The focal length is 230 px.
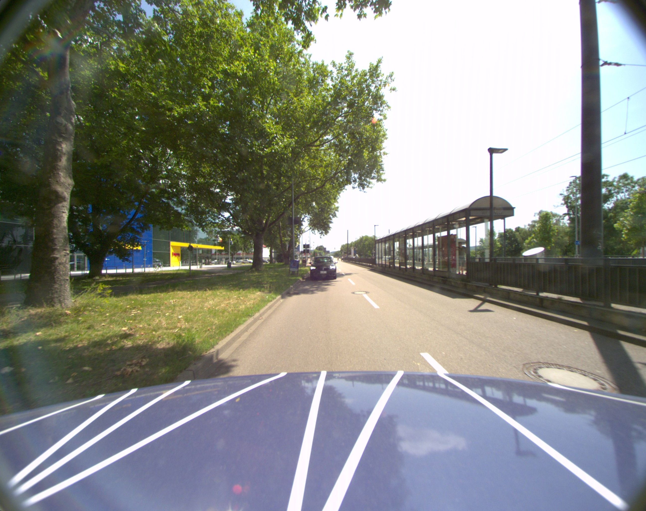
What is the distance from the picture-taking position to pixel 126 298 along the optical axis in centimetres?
911

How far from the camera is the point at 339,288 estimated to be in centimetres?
1161

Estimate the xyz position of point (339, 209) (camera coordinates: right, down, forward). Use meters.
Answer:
(2.72, -8.50, 40.26)

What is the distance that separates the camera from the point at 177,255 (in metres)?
48.2

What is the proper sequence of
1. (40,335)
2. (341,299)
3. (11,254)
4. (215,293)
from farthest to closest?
(11,254)
(215,293)
(341,299)
(40,335)

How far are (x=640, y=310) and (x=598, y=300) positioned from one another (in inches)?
22.3

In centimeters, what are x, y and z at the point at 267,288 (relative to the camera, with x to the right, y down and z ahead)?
(-274, 145, 1084)

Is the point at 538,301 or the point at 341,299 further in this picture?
the point at 341,299

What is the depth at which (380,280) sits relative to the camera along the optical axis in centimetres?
1472

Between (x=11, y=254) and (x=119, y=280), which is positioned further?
(x=11, y=254)

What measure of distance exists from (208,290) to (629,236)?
1649 inches

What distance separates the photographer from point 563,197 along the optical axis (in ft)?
140

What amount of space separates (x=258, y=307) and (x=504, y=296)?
24.1 feet

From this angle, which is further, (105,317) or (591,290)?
(105,317)

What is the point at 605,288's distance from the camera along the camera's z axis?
4344 mm

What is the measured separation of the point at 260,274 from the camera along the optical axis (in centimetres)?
1940

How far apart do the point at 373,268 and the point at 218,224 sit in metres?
20.1

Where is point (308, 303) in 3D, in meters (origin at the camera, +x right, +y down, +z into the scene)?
(-0.58, 1.65, 8.26)

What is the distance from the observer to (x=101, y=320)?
17.4 ft

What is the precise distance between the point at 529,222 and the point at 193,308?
90.9 m

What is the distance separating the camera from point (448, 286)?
976 centimetres

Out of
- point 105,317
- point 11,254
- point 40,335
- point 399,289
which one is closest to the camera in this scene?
point 40,335

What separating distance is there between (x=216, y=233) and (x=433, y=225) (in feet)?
92.2
